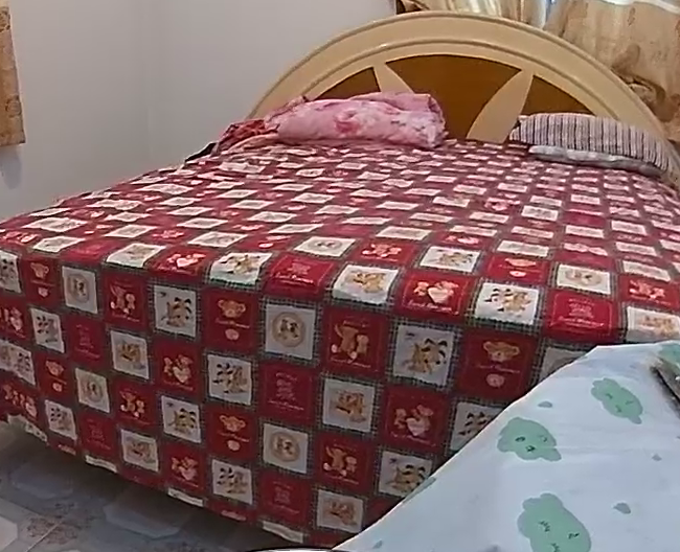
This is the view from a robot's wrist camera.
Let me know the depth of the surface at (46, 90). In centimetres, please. The camera is 244.6 centimetres from the surface at (46, 90).
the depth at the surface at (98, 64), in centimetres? I'd estimate 273.3 centimetres.
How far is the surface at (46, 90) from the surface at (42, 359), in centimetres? Approximately 175.1 centimetres.
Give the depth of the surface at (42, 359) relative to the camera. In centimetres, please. About 113.0 centimetres.
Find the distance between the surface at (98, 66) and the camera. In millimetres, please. Maybe 2733 millimetres.
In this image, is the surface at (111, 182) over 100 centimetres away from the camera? yes
